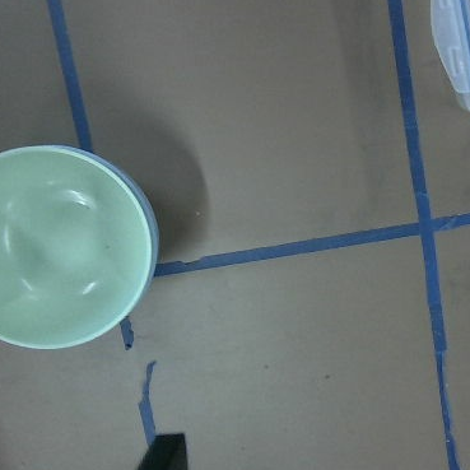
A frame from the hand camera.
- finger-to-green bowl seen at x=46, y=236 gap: 37 centimetres
